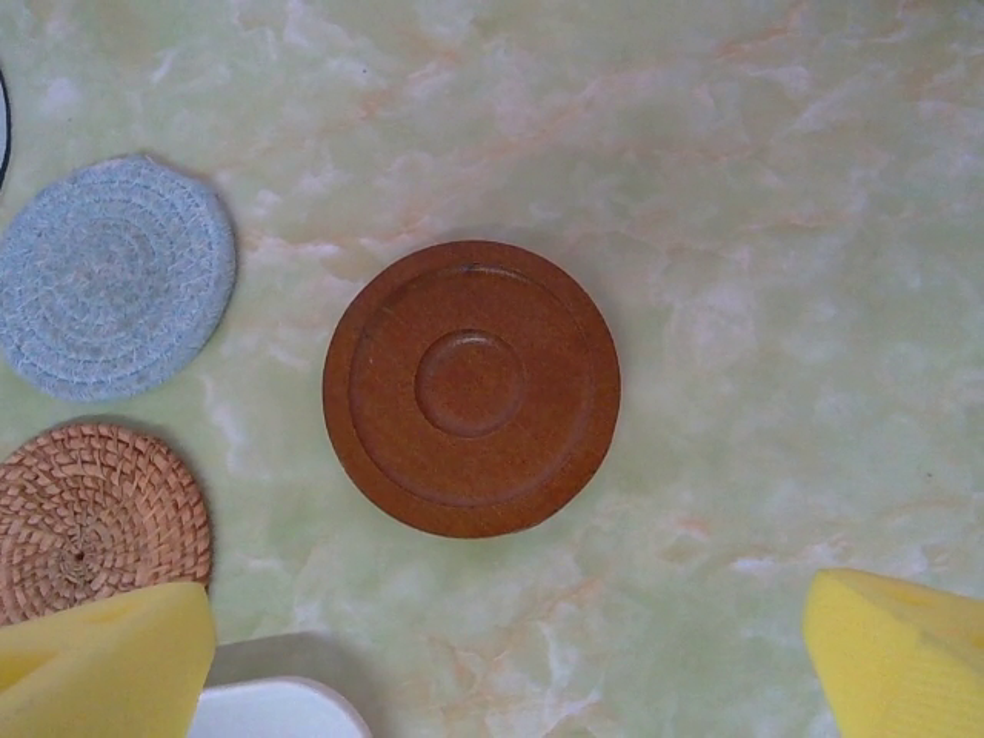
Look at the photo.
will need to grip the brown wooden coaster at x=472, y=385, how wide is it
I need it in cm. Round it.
About 11 centimeters.

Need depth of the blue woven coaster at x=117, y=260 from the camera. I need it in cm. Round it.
About 25 centimeters.

